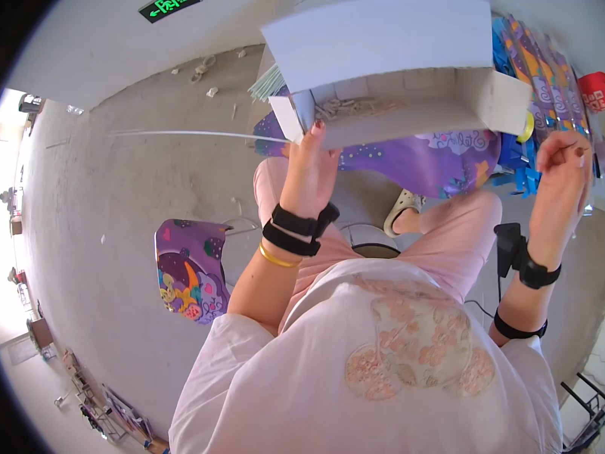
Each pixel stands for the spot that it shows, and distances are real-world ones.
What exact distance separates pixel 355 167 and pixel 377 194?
1.619 feet

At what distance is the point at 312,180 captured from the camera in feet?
0.881

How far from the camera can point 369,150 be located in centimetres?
54.0

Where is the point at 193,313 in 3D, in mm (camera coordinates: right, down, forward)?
(-378, 287, 693)

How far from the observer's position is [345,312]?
0.197m

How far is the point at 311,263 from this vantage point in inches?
19.06

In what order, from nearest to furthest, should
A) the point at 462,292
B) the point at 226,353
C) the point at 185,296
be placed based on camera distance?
1. the point at 226,353
2. the point at 462,292
3. the point at 185,296

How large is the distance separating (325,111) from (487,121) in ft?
0.682

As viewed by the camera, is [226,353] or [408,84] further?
[408,84]

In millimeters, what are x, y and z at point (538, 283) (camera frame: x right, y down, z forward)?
(263, 65, 153)

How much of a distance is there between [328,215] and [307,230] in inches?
1.90

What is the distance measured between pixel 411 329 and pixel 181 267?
71.8 cm

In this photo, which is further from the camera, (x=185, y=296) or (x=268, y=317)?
(x=185, y=296)

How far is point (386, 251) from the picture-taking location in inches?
22.82

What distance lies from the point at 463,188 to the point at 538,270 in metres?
0.413

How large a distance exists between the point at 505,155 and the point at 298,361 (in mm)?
692

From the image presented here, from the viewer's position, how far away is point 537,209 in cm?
15.2

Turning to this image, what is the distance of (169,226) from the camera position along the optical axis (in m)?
0.690

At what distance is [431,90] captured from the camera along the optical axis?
0.239 meters

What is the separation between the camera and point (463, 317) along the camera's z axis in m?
0.175

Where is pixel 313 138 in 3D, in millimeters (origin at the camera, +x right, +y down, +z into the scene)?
(10, -92, 231)

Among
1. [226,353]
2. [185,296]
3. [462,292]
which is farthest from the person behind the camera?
[185,296]
